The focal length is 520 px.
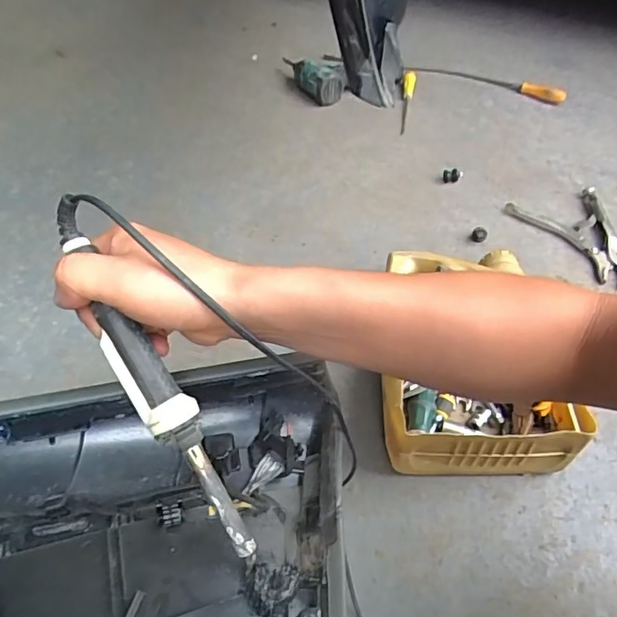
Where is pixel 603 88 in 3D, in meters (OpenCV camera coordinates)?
(0.681, -0.502, 1.195)

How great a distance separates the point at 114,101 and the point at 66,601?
98.8 centimetres

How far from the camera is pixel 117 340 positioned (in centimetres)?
30.6

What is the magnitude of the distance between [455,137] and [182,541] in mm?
910

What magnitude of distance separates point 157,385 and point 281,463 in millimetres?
117

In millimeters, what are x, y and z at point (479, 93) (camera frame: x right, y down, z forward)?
(367, -452, 1120)

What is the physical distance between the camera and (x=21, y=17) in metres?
1.271

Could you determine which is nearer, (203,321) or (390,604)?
(203,321)

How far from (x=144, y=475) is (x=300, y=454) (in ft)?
0.376

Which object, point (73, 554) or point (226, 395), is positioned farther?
point (226, 395)

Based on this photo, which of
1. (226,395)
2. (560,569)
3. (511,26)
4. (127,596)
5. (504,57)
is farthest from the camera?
(511,26)

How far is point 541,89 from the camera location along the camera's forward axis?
44.23 inches

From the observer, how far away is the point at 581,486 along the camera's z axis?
549 millimetres

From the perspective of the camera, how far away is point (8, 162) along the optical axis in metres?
0.936

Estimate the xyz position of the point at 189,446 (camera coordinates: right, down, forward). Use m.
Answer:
(-0.070, 0.083, 0.308)

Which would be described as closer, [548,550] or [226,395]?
[226,395]

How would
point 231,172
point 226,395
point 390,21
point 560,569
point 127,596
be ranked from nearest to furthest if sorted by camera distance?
point 127,596, point 226,395, point 390,21, point 560,569, point 231,172

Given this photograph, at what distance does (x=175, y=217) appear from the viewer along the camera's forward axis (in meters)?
0.847

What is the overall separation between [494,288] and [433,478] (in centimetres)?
29.9

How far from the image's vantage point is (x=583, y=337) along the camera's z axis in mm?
309

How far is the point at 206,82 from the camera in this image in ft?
3.484

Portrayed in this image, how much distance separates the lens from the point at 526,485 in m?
0.550

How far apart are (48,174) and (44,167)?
0.026 metres
